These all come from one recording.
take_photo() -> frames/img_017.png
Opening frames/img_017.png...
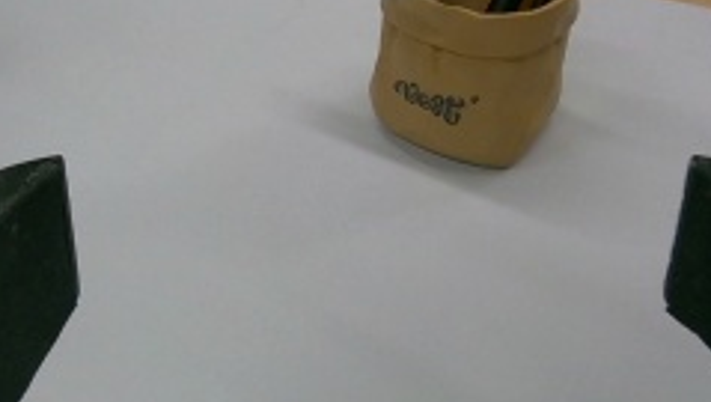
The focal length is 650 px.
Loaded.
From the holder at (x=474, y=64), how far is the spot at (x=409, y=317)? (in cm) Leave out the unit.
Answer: 9.7
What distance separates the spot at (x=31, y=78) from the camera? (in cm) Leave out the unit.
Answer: 35.5
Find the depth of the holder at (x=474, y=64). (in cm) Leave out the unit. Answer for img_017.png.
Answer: 24.6
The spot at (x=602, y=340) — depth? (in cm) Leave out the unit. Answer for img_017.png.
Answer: 22.5
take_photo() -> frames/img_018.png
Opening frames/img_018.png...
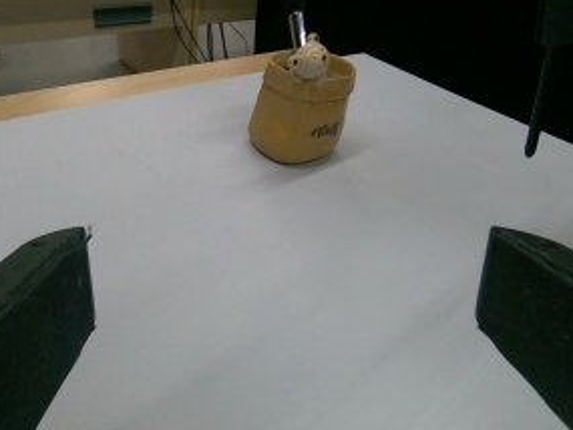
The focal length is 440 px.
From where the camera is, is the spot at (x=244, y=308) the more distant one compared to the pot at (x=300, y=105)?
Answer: no
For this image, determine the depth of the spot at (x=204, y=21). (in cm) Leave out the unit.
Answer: 159.2
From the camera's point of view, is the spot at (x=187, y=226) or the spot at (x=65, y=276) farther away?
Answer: spot at (x=187, y=226)
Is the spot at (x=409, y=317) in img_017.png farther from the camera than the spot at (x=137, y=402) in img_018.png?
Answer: yes
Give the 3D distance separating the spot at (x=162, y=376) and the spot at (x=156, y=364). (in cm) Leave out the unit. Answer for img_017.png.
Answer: 0.5
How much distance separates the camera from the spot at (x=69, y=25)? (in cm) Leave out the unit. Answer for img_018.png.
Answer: 132.7
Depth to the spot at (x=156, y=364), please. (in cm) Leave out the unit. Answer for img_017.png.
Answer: 22.5
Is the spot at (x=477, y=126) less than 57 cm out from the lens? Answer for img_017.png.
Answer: yes
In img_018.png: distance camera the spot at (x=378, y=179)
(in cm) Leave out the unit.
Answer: 39.2
